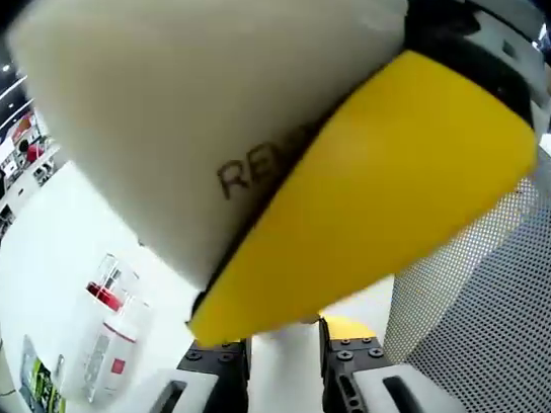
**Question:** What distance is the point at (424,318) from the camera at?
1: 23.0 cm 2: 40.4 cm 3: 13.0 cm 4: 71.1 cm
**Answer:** 3

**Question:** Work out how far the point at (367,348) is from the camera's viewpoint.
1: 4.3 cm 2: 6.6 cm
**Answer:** 2

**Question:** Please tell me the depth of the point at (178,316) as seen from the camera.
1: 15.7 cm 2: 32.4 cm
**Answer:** 1

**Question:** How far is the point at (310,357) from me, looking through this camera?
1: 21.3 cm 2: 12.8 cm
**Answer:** 2

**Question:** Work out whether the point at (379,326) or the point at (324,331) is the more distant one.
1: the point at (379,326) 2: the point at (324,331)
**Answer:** 1

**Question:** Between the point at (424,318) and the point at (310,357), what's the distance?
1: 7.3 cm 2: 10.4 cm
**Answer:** 2

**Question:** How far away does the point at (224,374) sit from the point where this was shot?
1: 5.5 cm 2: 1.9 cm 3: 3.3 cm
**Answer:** 1

